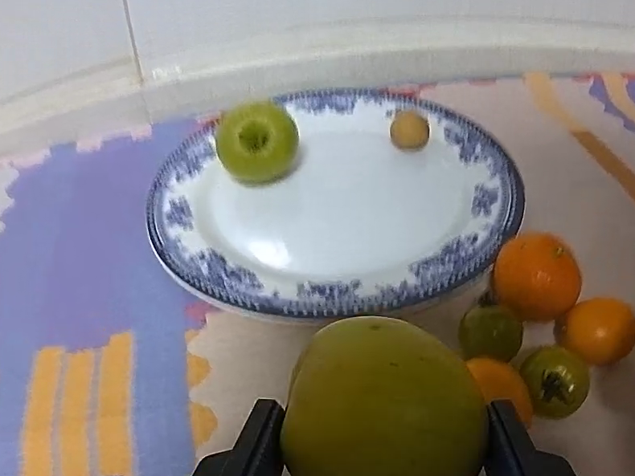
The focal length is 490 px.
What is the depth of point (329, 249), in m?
0.254
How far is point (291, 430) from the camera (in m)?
0.097
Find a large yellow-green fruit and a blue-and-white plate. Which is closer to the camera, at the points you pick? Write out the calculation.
Large yellow-green fruit: at (386, 415), depth ≈ 9.0 cm
Blue-and-white plate: at (372, 227), depth ≈ 26.6 cm
Compare the depths: 9.0 < 26.6
Closer: large yellow-green fruit
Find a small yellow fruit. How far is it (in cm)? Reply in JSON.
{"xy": [408, 129], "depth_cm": 30.8}
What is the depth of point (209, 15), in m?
0.301
